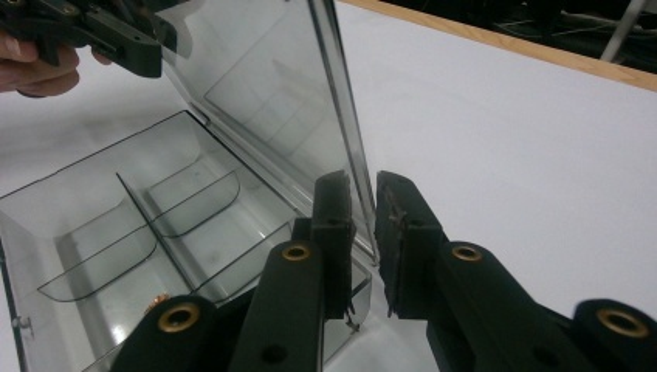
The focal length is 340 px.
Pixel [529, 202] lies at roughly 214 millimeters from the camera.
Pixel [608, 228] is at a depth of 196 millimeters.
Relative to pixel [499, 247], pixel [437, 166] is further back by 49 millimeters.
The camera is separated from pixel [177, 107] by 326 millimeters.
